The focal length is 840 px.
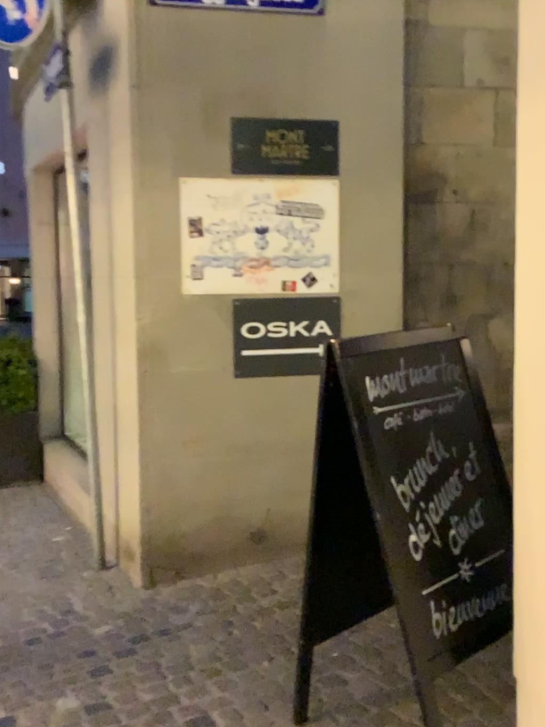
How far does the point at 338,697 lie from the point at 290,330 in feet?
6.24

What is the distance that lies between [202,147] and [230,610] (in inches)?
85.0

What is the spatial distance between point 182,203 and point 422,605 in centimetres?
237

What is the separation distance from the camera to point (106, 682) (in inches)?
122

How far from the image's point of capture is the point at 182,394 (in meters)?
4.16

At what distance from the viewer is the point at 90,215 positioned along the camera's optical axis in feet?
14.3

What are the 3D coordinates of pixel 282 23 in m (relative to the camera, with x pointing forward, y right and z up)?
(4.06, 0.05, 1.67)

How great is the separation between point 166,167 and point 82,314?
123 centimetres

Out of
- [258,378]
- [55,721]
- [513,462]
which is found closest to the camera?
[513,462]

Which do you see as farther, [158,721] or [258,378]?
[258,378]

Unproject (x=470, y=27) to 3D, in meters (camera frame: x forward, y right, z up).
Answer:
(4.36, 1.05, 1.78)

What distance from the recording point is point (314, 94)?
414 cm

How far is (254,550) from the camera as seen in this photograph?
4360 millimetres

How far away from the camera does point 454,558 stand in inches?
102

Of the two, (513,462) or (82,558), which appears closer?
(513,462)

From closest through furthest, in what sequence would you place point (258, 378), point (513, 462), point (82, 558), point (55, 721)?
1. point (513, 462)
2. point (55, 721)
3. point (258, 378)
4. point (82, 558)

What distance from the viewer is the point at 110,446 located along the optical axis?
4501 millimetres

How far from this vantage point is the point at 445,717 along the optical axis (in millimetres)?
2613

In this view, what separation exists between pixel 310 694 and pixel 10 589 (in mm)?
2047

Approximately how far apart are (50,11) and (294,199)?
158cm

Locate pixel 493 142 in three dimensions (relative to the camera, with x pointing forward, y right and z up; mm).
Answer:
(4466, 1194, 1188)

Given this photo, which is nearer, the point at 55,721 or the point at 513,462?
the point at 513,462

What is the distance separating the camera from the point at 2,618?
3.87 meters
